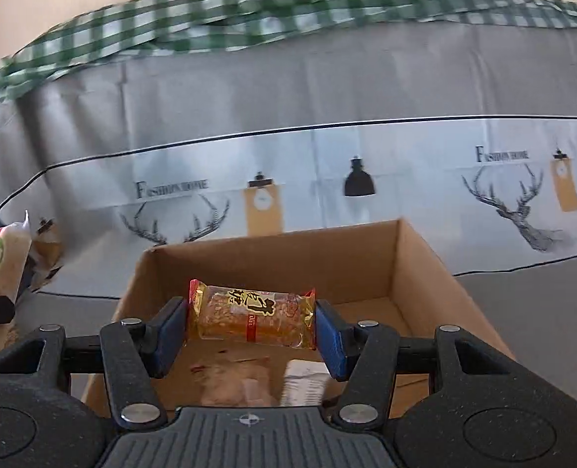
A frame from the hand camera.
What's the z-distance of the open cardboard box at [417, 264] from the camera? [m]
Answer:
Roughly 0.354 m from the viewpoint.
Checking: how far is pixel [550, 260] from my camera right now? [m]
Answer:
The depth is 0.493 m.
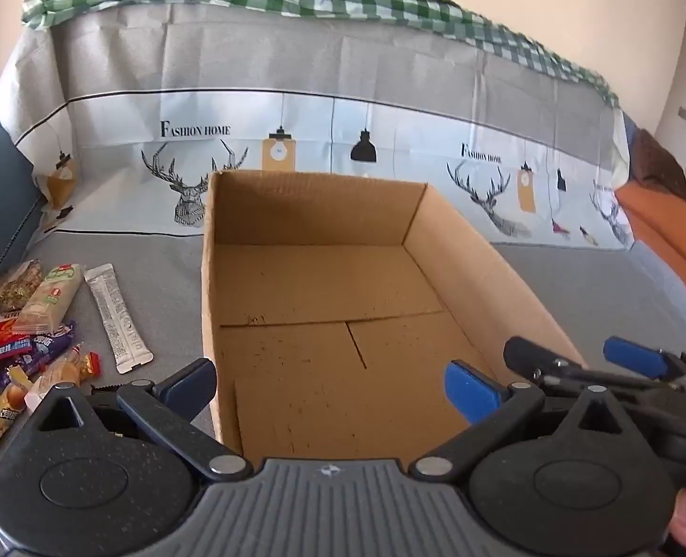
What's the z-distance of the empty box at [315, 293] from the camera? [m]
Answer:
Roughly 0.400 m from the viewpoint.
Checking: how far is the snacks at [37, 331] from my camera right now? [m]
Answer:
The depth is 0.247 m.
